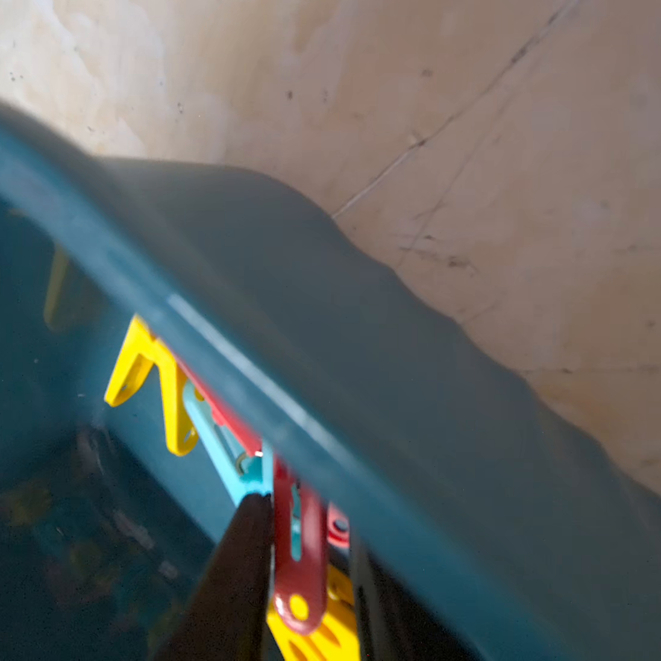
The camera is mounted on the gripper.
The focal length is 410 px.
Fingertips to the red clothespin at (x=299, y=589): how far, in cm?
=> 1.2 cm
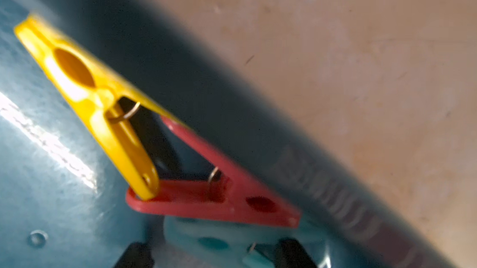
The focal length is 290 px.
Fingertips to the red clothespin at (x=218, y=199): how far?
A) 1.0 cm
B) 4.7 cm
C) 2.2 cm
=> C) 2.2 cm
